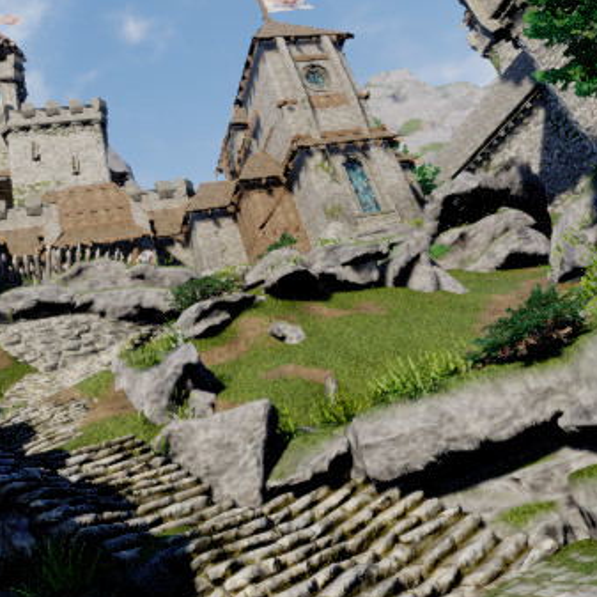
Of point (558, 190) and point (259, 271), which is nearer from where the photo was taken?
point (259, 271)

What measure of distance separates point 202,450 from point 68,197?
27527mm

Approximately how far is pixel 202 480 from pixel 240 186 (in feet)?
81.2

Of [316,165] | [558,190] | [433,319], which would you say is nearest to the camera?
[433,319]

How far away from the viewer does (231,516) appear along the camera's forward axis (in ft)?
33.0

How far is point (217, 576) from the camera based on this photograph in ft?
25.9

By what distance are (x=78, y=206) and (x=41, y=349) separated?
48.8 feet

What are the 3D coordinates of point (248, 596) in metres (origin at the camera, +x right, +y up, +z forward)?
(-0.67, -3.61, 7.70)

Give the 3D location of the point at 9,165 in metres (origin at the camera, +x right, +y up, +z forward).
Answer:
(-31.60, 14.51, 57.49)

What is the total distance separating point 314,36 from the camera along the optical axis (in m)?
36.7

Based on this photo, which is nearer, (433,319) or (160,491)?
(160,491)

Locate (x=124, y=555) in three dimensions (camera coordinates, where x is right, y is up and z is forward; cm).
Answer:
(-241, -341, 815)

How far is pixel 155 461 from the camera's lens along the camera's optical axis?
11732 mm

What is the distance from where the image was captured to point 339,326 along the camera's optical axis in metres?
18.5

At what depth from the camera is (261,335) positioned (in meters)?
18.0

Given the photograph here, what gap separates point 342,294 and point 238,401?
26.2 feet

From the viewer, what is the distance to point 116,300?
77.9ft

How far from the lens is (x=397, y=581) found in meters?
8.08

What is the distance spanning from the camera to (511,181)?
95.6 ft

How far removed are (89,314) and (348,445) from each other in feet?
52.9

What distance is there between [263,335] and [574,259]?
416 inches

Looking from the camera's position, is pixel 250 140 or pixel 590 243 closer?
pixel 590 243

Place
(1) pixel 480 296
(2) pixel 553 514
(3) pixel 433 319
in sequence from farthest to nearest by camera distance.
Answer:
(1) pixel 480 296 → (3) pixel 433 319 → (2) pixel 553 514
